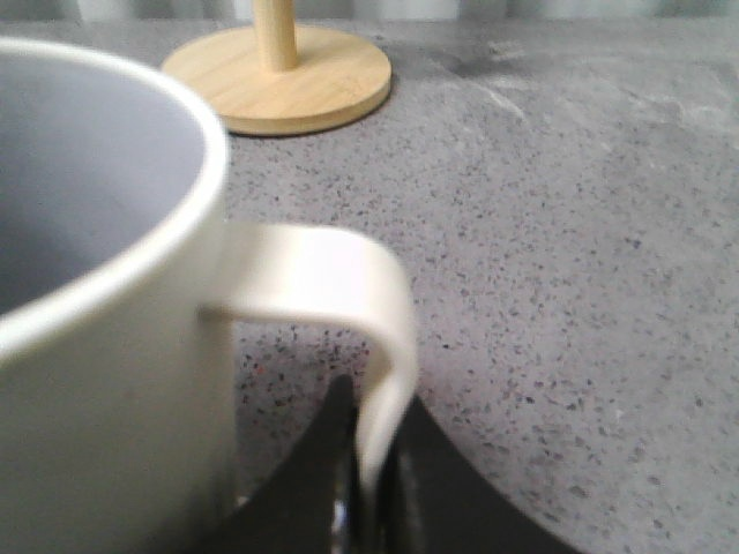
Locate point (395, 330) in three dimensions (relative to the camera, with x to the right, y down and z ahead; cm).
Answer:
(0.4, 0.8, 7.1)

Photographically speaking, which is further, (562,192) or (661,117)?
(661,117)

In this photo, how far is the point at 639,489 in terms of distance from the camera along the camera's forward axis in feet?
0.447

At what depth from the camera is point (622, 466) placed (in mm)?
141

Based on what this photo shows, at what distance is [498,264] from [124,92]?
0.144 metres

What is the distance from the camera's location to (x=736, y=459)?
0.466ft

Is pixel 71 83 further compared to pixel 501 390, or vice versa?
pixel 501 390

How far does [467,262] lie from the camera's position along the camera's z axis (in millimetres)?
204

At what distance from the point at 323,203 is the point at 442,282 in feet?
0.220

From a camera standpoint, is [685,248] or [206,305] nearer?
[206,305]

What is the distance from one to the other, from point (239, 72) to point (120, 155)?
0.236 metres

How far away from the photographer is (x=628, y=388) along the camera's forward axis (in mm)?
160

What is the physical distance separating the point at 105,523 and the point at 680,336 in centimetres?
16.5

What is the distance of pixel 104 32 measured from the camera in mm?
417

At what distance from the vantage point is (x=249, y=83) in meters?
0.302

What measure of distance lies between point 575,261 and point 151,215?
15.3 cm

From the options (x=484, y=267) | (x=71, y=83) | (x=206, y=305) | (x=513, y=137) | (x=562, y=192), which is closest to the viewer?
(x=206, y=305)

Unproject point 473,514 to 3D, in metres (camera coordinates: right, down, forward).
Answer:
(0.013, 0.030, 0.068)

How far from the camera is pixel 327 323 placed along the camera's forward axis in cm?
7.0

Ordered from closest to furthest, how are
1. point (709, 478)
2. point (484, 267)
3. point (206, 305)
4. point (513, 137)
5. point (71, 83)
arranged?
point (206, 305)
point (71, 83)
point (709, 478)
point (484, 267)
point (513, 137)

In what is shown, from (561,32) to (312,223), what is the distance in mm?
278

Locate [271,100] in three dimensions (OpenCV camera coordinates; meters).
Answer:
(-0.048, -0.082, 0.288)

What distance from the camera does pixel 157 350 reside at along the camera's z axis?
63 millimetres
